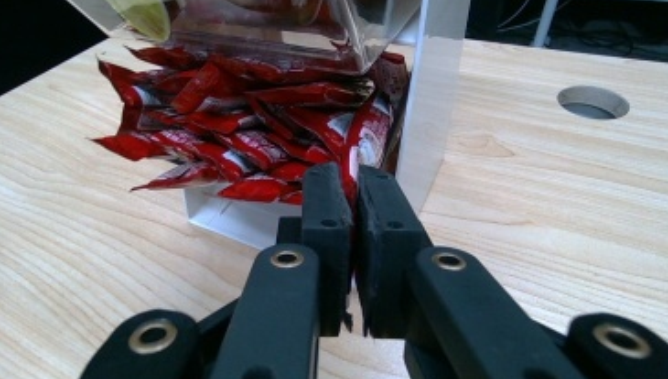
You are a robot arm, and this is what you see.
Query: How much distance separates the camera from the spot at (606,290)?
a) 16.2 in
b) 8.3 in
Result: b
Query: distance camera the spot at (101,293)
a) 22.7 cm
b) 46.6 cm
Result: a
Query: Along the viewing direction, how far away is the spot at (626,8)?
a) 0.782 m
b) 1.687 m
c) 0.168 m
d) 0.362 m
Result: b
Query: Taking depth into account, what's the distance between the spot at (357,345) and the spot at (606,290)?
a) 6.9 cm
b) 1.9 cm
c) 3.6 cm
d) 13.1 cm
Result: d
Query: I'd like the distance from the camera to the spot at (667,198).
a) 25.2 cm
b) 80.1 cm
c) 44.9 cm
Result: a
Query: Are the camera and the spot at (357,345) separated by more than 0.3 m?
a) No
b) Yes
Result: a
